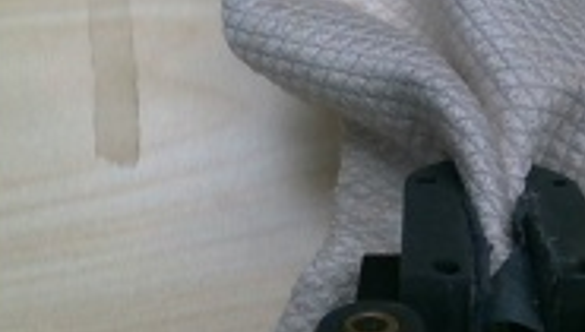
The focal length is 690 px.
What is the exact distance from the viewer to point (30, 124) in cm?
15.9

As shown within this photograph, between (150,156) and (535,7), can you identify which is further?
(150,156)

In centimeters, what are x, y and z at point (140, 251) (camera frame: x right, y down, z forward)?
(-2.9, 1.7, 14.5)

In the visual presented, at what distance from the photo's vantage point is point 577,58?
10.3 cm

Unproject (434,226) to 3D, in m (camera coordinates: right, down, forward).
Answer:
(0.019, 0.008, 0.087)

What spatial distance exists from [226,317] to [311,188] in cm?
3.1

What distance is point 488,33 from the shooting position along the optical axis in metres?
0.102

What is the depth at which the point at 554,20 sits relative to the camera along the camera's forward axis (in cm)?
10.7

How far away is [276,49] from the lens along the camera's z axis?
107 mm

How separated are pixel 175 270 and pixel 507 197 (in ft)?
0.241

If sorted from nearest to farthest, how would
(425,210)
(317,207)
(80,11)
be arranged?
(425,210)
(317,207)
(80,11)

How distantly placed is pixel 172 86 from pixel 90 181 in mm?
26

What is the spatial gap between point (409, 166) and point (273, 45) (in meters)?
0.031

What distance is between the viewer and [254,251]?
5.55 inches

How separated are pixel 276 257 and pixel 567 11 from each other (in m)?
0.073

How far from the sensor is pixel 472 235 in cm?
9.1

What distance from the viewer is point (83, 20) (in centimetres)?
16.5

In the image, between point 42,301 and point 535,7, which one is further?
point 42,301

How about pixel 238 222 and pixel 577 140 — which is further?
pixel 238 222

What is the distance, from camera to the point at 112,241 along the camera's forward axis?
0.481ft

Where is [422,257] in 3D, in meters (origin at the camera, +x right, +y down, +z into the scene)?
(0.016, 0.011, 0.081)

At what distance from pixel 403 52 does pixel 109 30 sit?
8.4cm

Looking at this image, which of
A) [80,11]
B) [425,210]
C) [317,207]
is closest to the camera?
[425,210]
